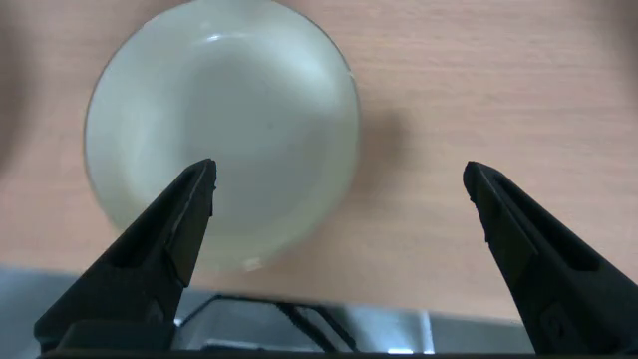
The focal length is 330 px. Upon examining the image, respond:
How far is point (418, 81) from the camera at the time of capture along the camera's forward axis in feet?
0.631

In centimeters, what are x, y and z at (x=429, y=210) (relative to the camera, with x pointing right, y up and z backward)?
(6.4, -1.9, -19.0)

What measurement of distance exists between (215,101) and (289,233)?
3.70 inches

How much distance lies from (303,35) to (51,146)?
183mm

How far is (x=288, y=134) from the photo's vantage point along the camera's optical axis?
0.649ft

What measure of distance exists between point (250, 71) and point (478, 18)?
14.0 cm

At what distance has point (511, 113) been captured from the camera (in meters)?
0.189

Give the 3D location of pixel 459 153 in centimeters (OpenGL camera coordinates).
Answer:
(8.2, 1.5, -19.0)

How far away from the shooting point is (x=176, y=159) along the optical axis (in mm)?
199

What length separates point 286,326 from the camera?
725 mm

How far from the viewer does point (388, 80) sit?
194mm

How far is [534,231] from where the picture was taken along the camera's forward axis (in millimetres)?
84

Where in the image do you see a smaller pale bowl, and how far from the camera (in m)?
[224, 130], 0.201 m

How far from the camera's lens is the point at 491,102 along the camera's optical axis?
0.189 meters
